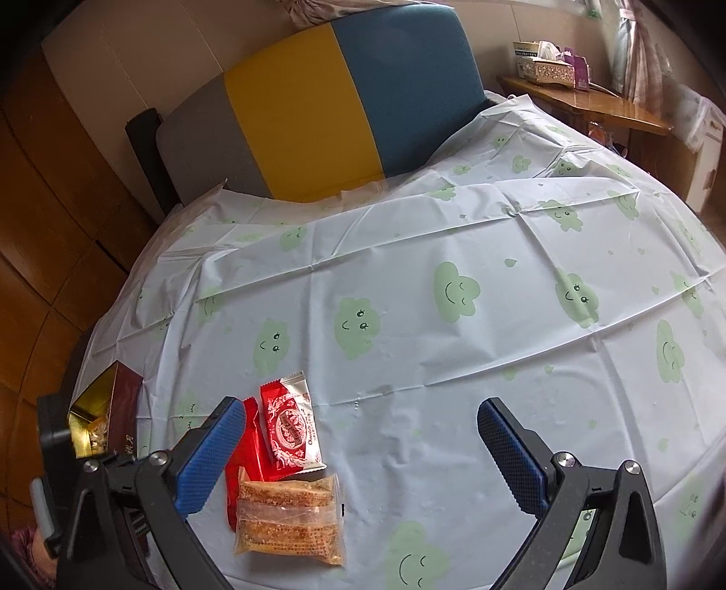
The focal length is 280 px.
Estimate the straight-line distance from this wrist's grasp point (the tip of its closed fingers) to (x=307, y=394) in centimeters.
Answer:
11.1

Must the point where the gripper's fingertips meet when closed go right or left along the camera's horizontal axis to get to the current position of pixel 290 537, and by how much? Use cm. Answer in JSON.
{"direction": "left", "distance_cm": 4.9}

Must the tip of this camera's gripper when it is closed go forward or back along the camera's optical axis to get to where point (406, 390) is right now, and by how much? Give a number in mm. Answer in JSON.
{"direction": "forward", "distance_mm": 83}

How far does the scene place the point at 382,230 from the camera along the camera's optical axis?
32.3cm

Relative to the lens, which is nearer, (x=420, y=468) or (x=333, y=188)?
(x=420, y=468)

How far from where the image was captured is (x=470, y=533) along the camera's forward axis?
0.135m

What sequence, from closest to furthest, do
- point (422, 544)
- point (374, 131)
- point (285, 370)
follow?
1. point (422, 544)
2. point (285, 370)
3. point (374, 131)

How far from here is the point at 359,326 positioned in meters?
0.260

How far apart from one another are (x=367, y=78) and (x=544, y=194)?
0.619 meters

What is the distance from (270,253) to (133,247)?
1.241 meters

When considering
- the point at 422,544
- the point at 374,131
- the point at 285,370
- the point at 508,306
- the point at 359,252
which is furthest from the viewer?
the point at 374,131

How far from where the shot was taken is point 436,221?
30.6cm

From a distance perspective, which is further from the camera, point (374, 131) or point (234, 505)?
point (374, 131)

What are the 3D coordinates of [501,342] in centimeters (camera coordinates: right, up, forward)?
(11.5, -2.1, 20.8)

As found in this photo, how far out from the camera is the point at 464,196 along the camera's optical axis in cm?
31.8

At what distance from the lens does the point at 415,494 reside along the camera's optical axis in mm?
164

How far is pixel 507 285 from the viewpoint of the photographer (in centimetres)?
23.4

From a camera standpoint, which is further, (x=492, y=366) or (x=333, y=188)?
(x=333, y=188)

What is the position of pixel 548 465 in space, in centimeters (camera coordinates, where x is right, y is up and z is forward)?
(5.6, -4.4, 6.0)

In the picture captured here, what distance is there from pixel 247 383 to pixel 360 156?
2.414 feet

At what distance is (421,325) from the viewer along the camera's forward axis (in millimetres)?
240

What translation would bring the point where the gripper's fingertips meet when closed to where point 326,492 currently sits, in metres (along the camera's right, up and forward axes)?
(-0.026, -0.088, 0.040)

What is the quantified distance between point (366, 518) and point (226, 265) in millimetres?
384

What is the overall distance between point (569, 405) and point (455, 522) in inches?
4.68

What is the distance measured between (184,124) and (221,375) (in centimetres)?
93.1

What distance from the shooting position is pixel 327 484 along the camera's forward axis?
0.175 m

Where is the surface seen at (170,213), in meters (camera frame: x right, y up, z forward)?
(-0.723, 0.395, 0.830)
